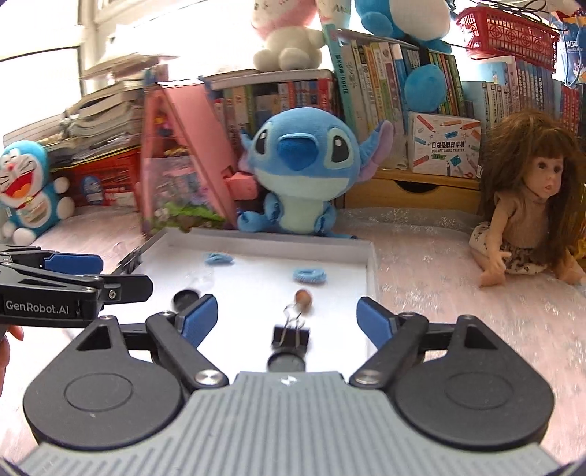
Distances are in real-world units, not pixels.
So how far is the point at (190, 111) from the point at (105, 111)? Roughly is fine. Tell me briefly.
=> Looks like 10 inches.
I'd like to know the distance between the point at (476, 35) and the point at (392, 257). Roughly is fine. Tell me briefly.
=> approx 17 inches
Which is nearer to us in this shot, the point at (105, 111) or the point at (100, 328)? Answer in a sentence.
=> Pretty sure it's the point at (100, 328).
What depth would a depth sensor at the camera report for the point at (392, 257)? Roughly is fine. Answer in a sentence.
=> The point at (392, 257) sits about 14 inches away.
